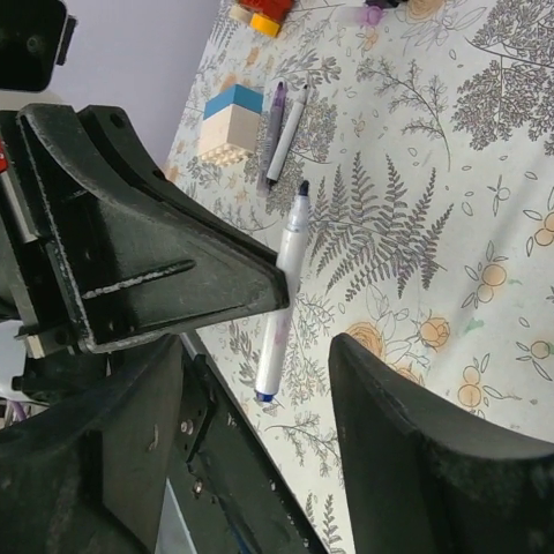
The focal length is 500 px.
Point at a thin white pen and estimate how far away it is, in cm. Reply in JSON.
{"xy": [284, 144], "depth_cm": 42.1}
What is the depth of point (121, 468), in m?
0.083
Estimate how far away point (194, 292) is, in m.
0.188
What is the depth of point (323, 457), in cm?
32.5
